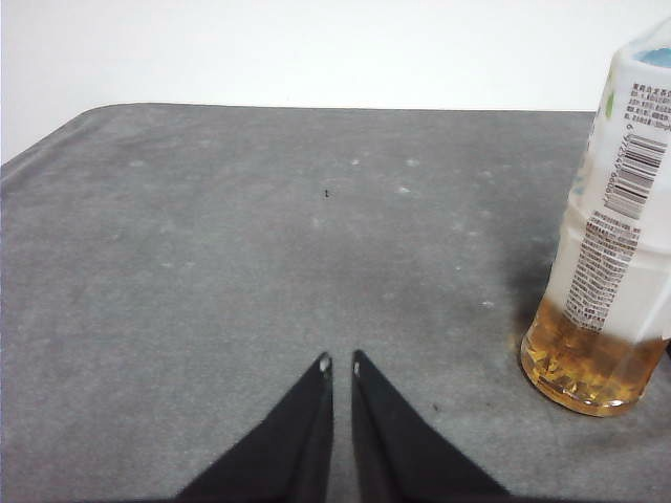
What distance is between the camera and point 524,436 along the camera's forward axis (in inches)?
9.58

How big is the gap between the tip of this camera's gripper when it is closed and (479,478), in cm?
5.7

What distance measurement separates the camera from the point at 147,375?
27.4cm

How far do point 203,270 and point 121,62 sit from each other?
46.3cm

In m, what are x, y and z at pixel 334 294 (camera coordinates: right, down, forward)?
(-0.006, 0.030, 0.337)

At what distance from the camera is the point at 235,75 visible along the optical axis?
679 millimetres

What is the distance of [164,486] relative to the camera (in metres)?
0.219

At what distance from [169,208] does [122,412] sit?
0.231m

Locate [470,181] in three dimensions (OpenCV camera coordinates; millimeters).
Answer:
(133, -74, 498)

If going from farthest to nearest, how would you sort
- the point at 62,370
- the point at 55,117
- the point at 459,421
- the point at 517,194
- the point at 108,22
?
1. the point at 55,117
2. the point at 108,22
3. the point at 517,194
4. the point at 62,370
5. the point at 459,421

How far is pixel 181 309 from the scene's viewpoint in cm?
32.2

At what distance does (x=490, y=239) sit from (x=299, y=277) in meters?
0.167

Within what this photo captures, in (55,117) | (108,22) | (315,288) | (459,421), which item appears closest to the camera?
(459,421)

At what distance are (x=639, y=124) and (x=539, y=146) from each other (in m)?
0.435

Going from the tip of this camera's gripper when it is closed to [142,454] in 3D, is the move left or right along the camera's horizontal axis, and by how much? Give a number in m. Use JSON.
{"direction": "left", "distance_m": 0.099}

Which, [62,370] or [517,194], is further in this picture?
[517,194]

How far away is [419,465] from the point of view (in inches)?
2.85

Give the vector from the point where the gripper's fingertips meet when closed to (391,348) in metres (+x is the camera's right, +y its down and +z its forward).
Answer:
(0.029, 0.030, 0.171)

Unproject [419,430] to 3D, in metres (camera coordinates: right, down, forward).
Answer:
(0.013, 0.031, 0.083)

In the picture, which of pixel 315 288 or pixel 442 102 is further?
pixel 442 102

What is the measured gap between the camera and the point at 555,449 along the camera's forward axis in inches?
9.36

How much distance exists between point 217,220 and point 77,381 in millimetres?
189

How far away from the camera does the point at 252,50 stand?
66.0 cm

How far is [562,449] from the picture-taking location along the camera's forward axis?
238 millimetres

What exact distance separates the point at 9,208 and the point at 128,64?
320 millimetres

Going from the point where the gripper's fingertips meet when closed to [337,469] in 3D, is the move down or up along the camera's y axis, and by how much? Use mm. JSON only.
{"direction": "down", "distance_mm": 74}

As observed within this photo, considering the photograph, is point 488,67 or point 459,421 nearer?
point 459,421
